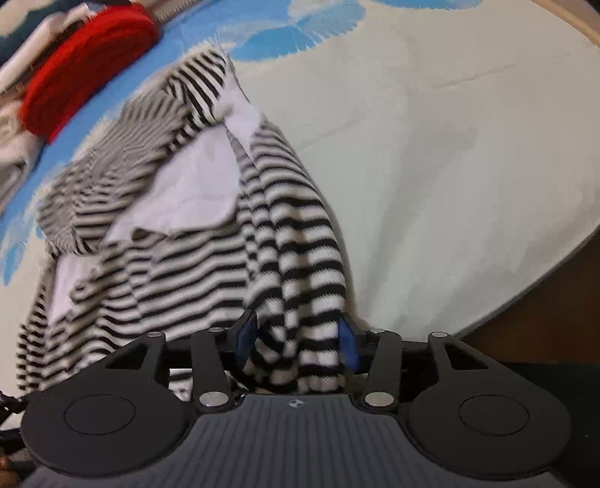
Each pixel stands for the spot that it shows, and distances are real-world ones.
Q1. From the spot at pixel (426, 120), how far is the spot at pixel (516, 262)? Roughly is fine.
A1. 14 cm.

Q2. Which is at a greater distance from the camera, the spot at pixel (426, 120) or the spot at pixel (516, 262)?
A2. The spot at pixel (426, 120).

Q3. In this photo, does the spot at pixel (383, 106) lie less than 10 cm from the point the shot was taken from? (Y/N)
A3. N.

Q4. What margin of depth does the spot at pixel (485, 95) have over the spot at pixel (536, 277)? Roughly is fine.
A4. 6 cm.

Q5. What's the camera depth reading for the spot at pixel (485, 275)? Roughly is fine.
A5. 16 cm.

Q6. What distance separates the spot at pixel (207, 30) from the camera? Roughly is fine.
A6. 52 cm.

